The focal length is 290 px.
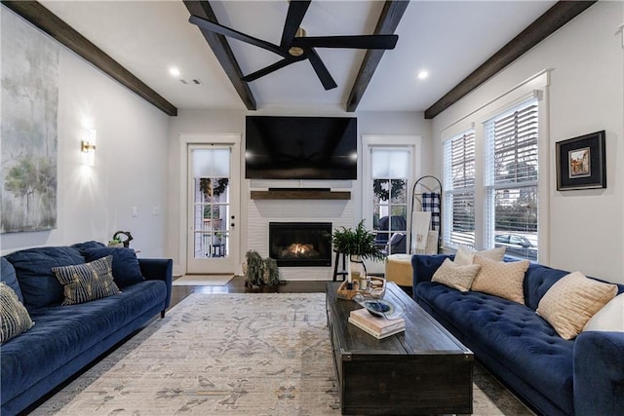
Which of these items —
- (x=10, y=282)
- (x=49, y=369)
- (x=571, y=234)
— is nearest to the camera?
(x=49, y=369)

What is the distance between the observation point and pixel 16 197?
2336 millimetres

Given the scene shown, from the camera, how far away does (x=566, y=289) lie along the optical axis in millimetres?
1913

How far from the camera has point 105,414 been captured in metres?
1.67

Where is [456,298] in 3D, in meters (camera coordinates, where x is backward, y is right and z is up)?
(-2.51, 1.27, -0.80)

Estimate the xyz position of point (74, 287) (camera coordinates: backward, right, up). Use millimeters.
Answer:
(-2328, -1936, -652)

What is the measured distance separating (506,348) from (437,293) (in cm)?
99

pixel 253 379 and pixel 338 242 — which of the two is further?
pixel 338 242

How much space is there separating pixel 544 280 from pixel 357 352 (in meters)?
1.79

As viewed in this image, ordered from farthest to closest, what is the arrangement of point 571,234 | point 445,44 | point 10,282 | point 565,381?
point 445,44
point 571,234
point 10,282
point 565,381

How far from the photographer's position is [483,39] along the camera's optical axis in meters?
2.94

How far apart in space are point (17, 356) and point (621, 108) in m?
4.04

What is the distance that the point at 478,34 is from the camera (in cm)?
285

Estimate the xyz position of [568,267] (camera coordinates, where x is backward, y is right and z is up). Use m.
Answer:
(-2.44, 2.20, -0.51)

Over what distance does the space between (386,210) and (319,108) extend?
216cm

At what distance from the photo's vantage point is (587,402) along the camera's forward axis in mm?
1248

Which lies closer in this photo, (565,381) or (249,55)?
(565,381)

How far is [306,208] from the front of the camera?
16.3 ft

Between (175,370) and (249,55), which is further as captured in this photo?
(249,55)

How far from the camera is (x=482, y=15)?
2.57 metres

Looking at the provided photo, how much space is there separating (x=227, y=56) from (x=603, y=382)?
3.72 metres

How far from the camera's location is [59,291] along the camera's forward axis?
92.1 inches

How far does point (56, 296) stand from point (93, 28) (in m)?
2.53
